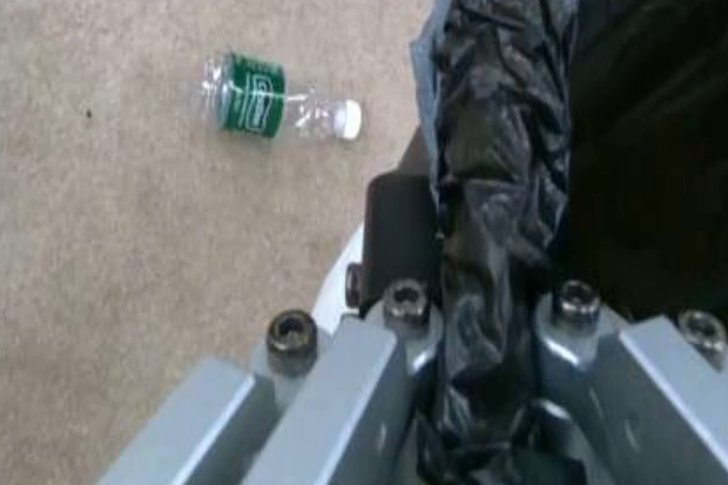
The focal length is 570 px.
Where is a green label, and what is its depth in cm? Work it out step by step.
Location: (258, 81)
Opposite edges: (231, 93), (284, 98)
Apparent span = sqrt((284 - 231)^2 + (98 - 93)^2) = 53 px
Actual span ≈ 4.9 cm
Depth = focal length * actual span / apparent span = 570 * 4.9 / 53 = 52.7 cm
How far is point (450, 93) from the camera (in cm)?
10.9
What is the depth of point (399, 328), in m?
0.100
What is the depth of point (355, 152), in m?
0.643
